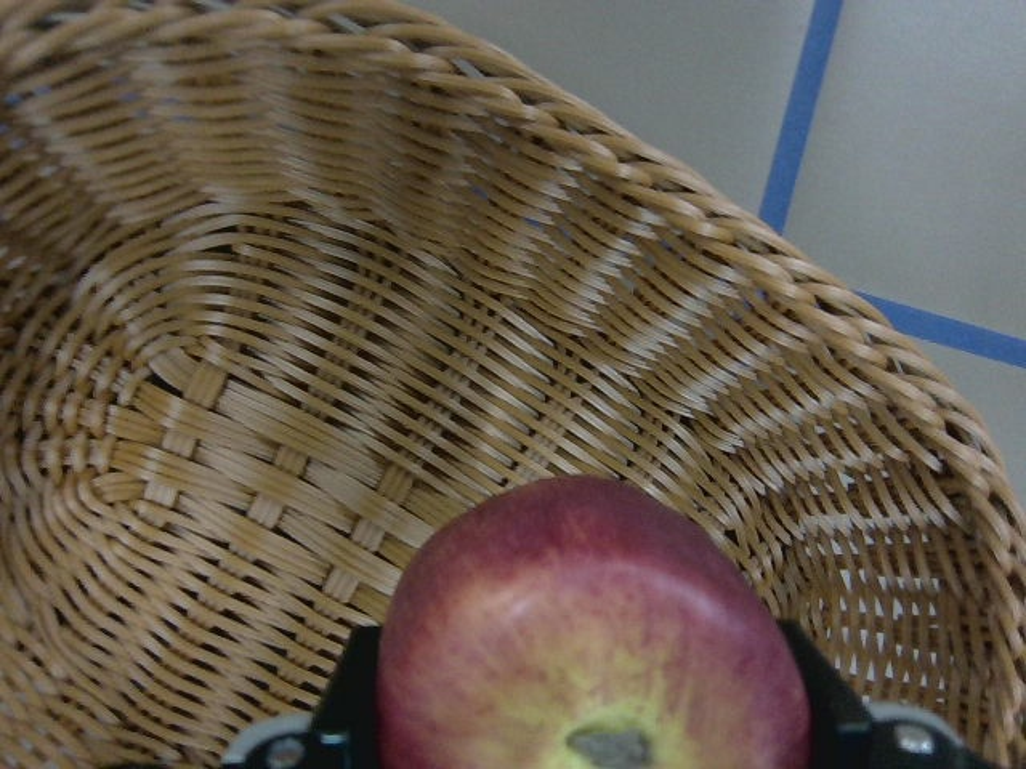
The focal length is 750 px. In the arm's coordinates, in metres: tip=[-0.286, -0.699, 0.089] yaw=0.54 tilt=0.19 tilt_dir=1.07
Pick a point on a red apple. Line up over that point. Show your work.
Red apple: at (571, 628)
Where the gripper would land: (571, 652)
Gap right in the picture ≈ -0.010 m
Gap up in the picture ≈ 0.021 m
Picture right, in the arm's axes = (cos(yaw), sin(yaw)) = (cos(0.54), sin(0.54)) = (0.858, 0.514)
Picture up, in the arm's axes = (-sin(yaw), cos(yaw)) = (-0.514, 0.858)
Move = gap right · picture right + gap up · picture up = -0.010 · (0.858, 0.514) + 0.021 · (-0.514, 0.858) = (-0.019, 0.013) m
Goal = tip + move = (-0.286, -0.699) + (-0.019, 0.013) = (-0.305, -0.686) m
Length of the move = √((-0.019)² + 0.013²) = 0.023 m
Lined up before the move (within 0.02 m)? 0.023 ≥ 0.02, so no
